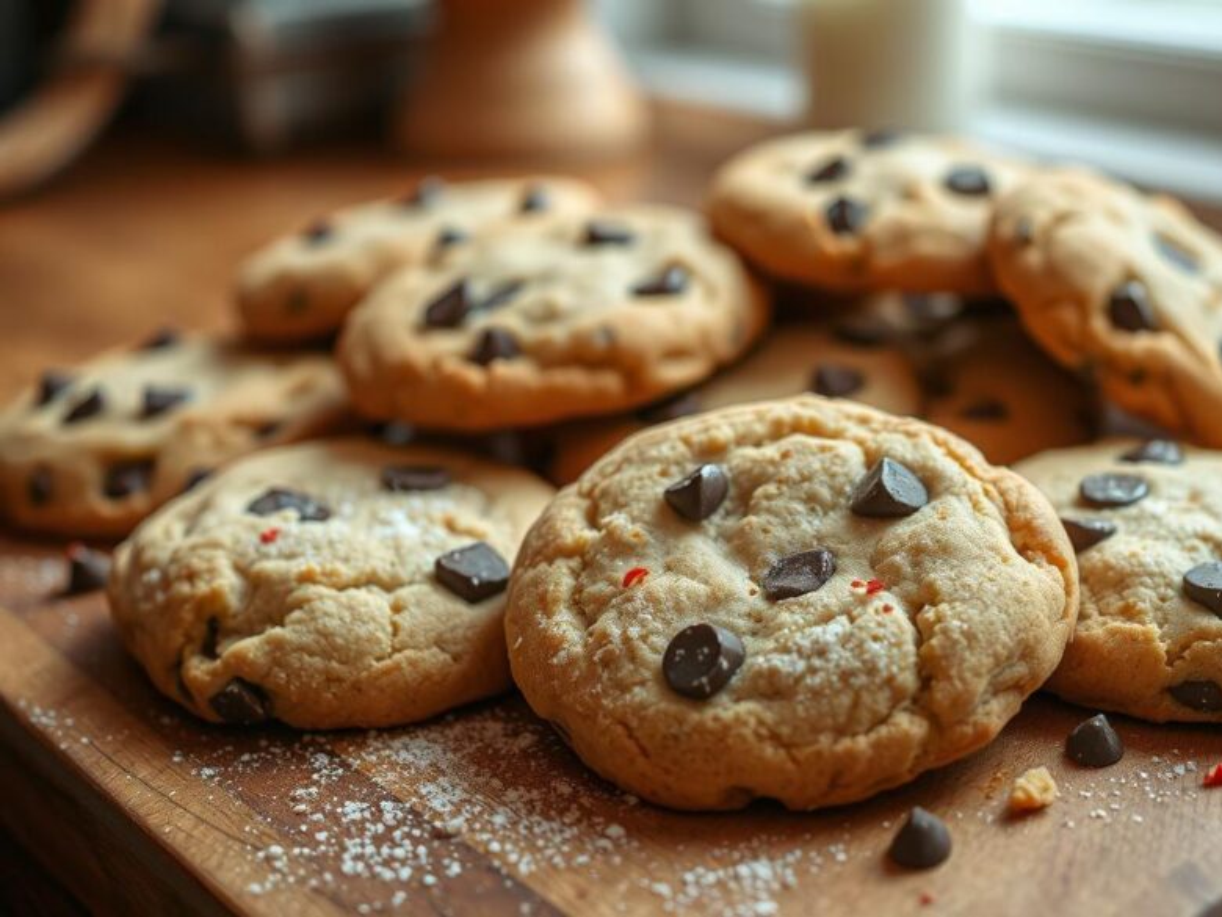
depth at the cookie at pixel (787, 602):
34.8 centimeters
